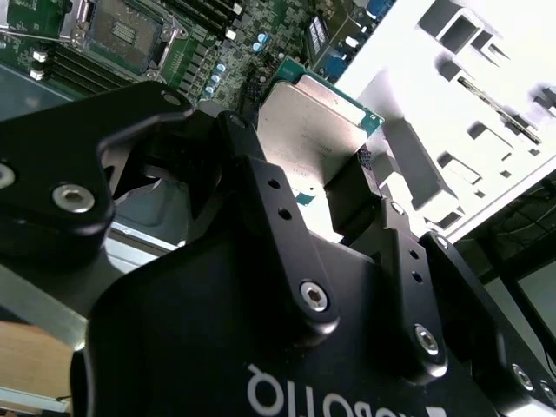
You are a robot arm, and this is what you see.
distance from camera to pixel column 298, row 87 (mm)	143
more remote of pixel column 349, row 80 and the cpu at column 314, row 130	pixel column 349, row 80
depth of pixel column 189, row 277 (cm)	6.8
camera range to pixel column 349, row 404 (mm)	64
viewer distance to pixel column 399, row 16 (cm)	17.9
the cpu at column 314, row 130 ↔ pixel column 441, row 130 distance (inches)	12.3
